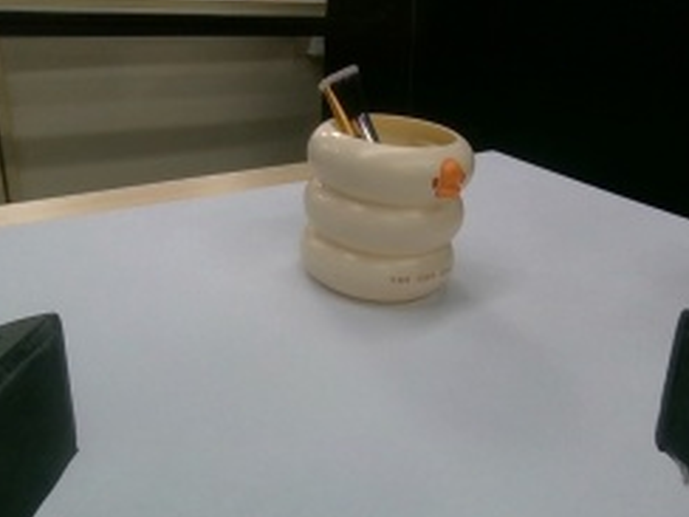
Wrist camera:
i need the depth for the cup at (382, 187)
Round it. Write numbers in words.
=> thirty-four centimetres
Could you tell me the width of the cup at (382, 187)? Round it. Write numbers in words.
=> nine centimetres
